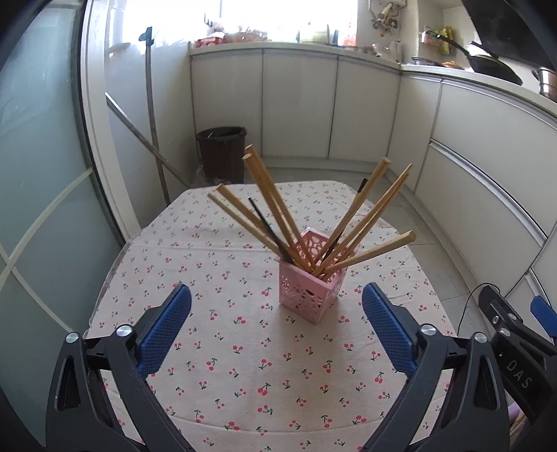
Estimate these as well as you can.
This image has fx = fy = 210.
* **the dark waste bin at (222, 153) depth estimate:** 0.930 m
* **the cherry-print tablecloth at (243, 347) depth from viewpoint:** 0.252 m
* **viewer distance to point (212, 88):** 0.952 m
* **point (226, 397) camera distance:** 0.194 m
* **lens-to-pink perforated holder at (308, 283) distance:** 0.236 m
